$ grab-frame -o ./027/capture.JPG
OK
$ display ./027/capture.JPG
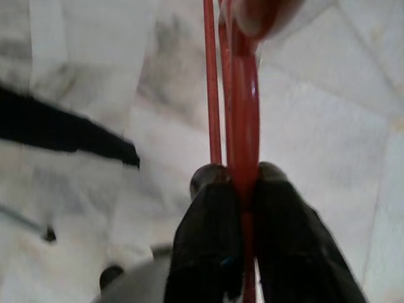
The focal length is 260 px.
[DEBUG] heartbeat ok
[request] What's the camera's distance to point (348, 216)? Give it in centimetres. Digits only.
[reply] 59.0
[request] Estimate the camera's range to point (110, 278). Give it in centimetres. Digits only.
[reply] 64.2
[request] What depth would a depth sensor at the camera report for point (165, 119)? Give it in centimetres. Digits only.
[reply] 66.5
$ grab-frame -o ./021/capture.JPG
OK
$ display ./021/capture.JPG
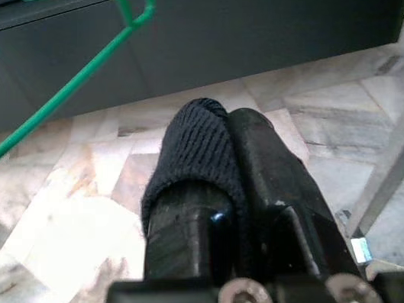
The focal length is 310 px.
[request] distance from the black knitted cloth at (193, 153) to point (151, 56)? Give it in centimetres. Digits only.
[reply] 87.4
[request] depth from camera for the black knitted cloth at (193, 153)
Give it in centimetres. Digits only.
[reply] 6.7
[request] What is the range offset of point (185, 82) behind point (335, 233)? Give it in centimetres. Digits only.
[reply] 88.5
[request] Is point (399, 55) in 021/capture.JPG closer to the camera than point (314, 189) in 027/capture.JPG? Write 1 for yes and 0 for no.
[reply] 0
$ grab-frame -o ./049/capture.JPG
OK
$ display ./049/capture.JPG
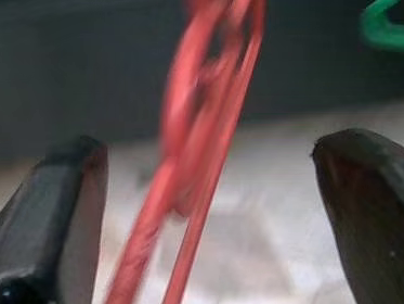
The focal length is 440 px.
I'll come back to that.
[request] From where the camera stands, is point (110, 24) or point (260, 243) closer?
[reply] point (110, 24)
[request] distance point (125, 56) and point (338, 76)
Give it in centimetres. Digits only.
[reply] 43.3
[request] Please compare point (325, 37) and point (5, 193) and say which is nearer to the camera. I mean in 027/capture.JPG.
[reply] point (325, 37)
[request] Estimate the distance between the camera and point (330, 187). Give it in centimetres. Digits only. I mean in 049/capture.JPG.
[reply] 9.2
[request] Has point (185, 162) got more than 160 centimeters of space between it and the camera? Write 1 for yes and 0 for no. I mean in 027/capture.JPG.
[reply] 0
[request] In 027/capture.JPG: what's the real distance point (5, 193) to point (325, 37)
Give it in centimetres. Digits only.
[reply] 96.7
